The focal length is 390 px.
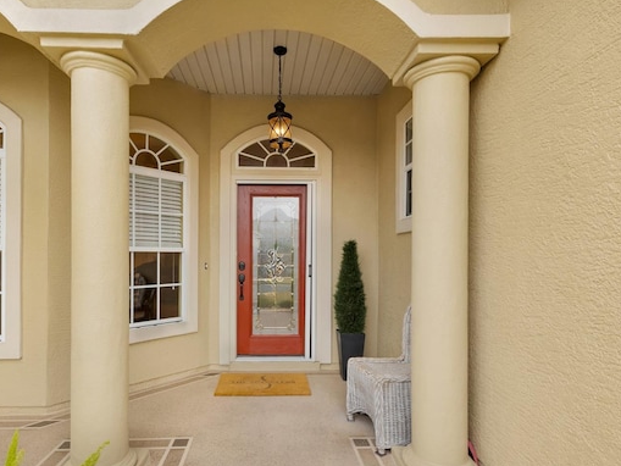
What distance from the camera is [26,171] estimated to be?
111 inches

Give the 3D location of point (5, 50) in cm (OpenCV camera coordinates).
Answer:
(-233, -139, 285)

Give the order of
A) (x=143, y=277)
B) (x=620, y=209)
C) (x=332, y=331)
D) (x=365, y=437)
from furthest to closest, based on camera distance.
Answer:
(x=332, y=331) > (x=143, y=277) > (x=365, y=437) > (x=620, y=209)

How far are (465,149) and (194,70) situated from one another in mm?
2574

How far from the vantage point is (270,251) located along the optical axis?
4226 millimetres

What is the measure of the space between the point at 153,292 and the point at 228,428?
1522mm

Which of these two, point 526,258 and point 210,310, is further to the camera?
point 210,310

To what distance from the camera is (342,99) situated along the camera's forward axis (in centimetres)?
425

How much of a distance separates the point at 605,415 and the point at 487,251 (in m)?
0.91

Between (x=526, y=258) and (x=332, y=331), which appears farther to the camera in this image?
(x=332, y=331)

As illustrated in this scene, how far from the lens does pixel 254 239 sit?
4.20 m

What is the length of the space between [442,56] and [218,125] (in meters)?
2.58

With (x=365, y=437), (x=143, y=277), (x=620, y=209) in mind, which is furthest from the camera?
(x=143, y=277)

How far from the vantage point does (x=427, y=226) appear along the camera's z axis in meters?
2.16

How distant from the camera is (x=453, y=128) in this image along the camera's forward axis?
214 cm

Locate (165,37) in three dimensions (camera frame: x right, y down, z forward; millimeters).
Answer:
(-796, -1067, 2099)

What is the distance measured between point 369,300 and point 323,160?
5.15 feet

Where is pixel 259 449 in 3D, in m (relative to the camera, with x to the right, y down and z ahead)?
(-0.33, 1.39, 2.43)

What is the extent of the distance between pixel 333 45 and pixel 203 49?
107 centimetres

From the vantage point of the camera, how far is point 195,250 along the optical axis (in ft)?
12.7

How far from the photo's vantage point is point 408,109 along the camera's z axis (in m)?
3.39

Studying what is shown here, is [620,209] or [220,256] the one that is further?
[220,256]

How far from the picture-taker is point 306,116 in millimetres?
4216
